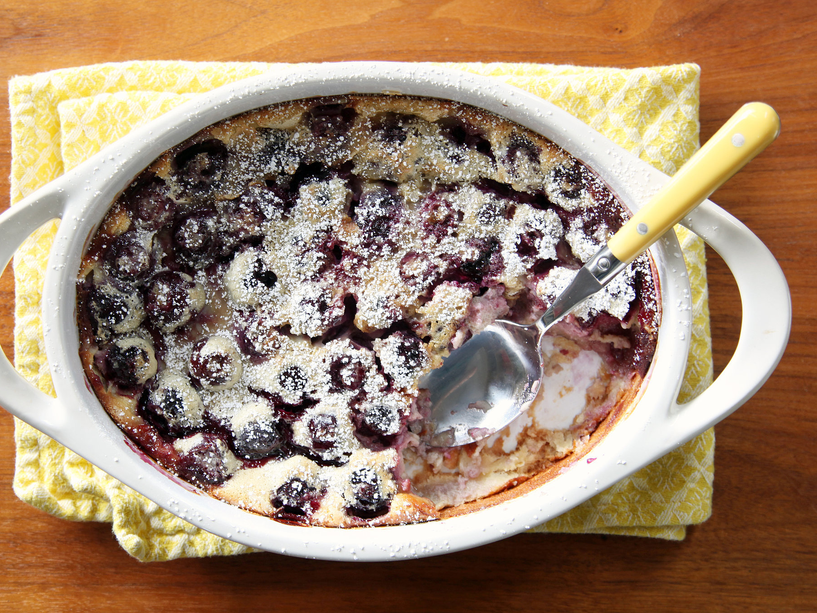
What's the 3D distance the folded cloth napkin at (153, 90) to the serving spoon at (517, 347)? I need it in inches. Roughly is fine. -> Roughly 8 inches.
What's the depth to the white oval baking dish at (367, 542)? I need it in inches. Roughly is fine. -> Estimated at 12 inches.
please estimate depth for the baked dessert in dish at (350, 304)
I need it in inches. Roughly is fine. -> About 13 inches.
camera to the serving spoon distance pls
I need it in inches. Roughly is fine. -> I'd estimate 13 inches.
